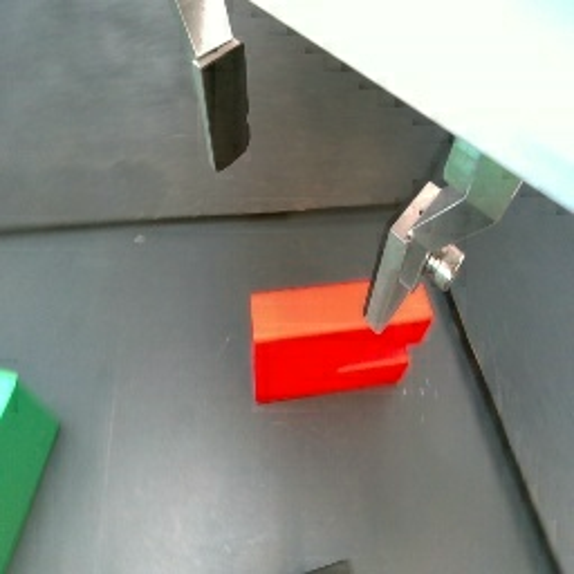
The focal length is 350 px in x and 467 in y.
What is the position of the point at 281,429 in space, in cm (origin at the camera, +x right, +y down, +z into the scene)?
(0.1, 6.9, 22.5)

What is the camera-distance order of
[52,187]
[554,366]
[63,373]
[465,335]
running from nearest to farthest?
[554,366], [63,373], [465,335], [52,187]

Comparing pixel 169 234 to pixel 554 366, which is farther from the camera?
pixel 169 234

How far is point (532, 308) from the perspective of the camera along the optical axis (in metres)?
0.229

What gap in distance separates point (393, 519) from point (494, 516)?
61 mm

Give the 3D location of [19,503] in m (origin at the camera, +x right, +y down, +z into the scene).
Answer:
(-0.142, 0.088, 0.189)

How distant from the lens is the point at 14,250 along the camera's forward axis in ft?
0.922

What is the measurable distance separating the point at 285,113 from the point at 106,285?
0.177 meters

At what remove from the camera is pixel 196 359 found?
0.245 m

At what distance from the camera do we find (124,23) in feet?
0.875

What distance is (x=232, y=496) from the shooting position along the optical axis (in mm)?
206

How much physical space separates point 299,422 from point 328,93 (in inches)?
7.84

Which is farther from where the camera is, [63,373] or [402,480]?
[63,373]

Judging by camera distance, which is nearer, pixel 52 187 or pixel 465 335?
pixel 465 335

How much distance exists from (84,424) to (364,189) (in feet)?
0.830

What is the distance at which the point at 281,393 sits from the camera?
0.226m

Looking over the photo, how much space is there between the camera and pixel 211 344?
251mm

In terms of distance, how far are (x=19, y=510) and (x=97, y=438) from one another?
45 mm

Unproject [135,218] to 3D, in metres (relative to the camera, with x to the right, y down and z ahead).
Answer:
(-0.121, -0.043, 0.292)

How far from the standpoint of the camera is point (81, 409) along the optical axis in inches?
8.86

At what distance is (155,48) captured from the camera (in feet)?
0.891

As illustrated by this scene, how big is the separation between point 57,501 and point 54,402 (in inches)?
1.90

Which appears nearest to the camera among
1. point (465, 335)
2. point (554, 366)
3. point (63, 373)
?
point (554, 366)
